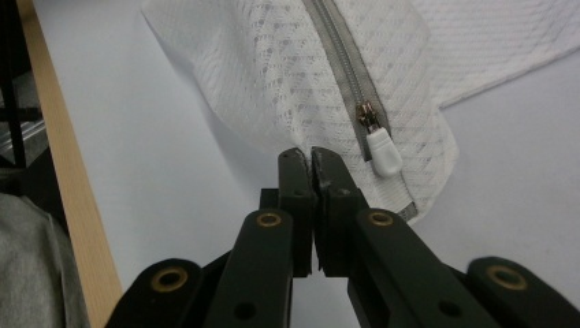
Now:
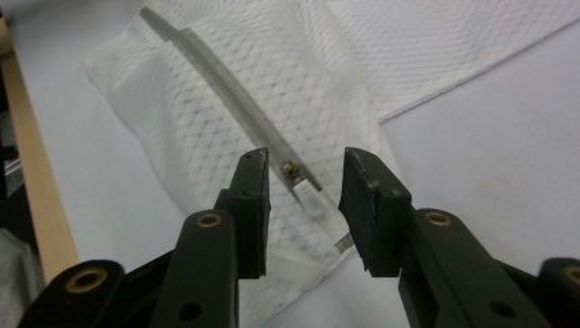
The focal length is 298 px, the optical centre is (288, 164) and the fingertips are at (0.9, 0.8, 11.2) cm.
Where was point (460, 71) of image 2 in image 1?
[534, 54]
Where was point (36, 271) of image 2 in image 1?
[59, 240]
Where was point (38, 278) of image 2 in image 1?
[63, 247]
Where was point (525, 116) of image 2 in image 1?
out of view
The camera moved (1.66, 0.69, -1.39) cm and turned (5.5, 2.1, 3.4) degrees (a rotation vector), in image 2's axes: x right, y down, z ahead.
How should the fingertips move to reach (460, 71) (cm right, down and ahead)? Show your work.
Same point in image 1: (534, 54)
Lens distortion: small
With the camera's turn undone = (534, 54) rotated by (-5.5, -2.1, -3.4) degrees = (503, 75)
Shift in x = 503 - 460 = 43 px
Pixels from centre = 503 - 288 = 215 px
Depth = (focal length · move right - pixels from centre · move ahead) / shift = (298 · 1.66 - 215 · (-1.39)) / 43 = (494.68 - (-298.85)) / 43 = 793.53 / 43 = 18.5 cm
Right of the camera ≈ 10.8 cm
Down from the camera ≈ -5.9 cm
Offset = (right, down, depth) - fingertips = (10.8, -5.9, 18.5) - (0.9, 0.8, 11.2) = (9.9, -6.7, 7.3) cm
Between the fingers? no
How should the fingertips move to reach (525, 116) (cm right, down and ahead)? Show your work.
Same point in image 1: out of view, so can't triangulate
Depth ≈ 16.4 cm
Right of the camera ≈ 13.2 cm
Down from the camera ≈ -2.7 cm
Offset = (right, down, depth) - fingertips = (13.2, -2.7, 16.4) - (0.9, 0.8, 11.2) = (12.3, -3.5, 5.2) cm
Between the fingers? no
